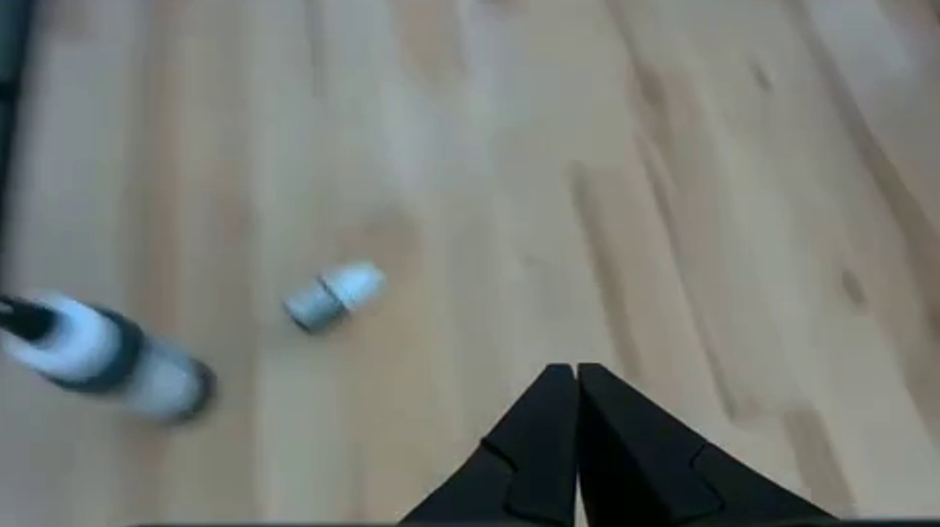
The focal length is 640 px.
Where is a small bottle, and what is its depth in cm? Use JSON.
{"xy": [88, 350], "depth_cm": 23.4}
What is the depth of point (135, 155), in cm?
38.1
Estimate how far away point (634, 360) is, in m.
0.318
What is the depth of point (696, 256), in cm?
33.9
